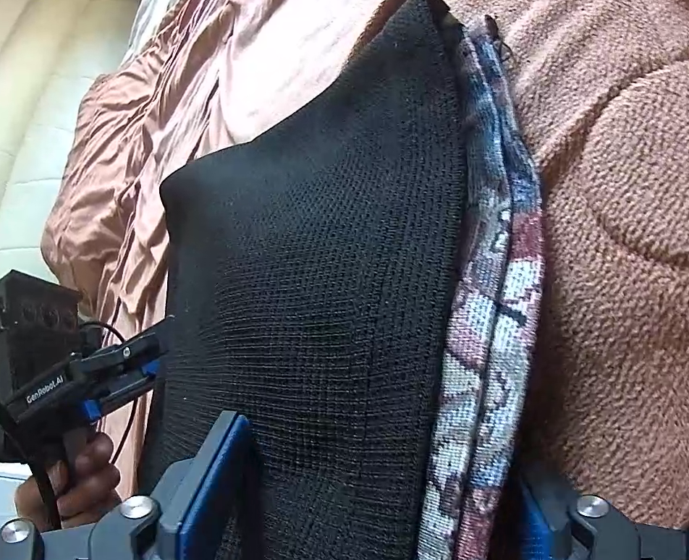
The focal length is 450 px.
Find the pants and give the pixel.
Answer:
[325, 288]

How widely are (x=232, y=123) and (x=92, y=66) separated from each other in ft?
3.99

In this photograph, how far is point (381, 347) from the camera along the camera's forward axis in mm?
93

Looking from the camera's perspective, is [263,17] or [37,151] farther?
[37,151]

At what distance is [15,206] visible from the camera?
1.02 m

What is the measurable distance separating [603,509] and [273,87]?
9.98 inches

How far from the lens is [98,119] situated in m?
0.82

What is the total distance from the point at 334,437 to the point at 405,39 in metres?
0.10

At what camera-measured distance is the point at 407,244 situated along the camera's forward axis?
0.315ft

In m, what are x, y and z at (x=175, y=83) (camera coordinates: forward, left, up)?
(0.506, 0.213, 0.248)

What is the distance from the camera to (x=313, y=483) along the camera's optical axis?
9.7 centimetres

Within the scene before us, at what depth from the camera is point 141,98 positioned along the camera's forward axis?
0.75 m

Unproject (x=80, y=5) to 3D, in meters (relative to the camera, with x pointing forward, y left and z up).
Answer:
(1.107, 0.876, 0.918)

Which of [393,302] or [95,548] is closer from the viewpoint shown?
[95,548]

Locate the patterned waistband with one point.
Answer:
(491, 323)

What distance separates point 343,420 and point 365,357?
0.59 inches

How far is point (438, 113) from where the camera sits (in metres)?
0.10

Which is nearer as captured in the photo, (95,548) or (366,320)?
(95,548)

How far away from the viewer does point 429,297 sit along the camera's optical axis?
8.9 centimetres
